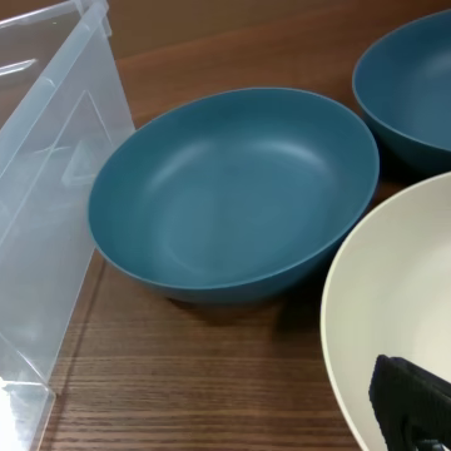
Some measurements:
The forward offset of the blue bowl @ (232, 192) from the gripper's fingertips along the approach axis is ten inches.
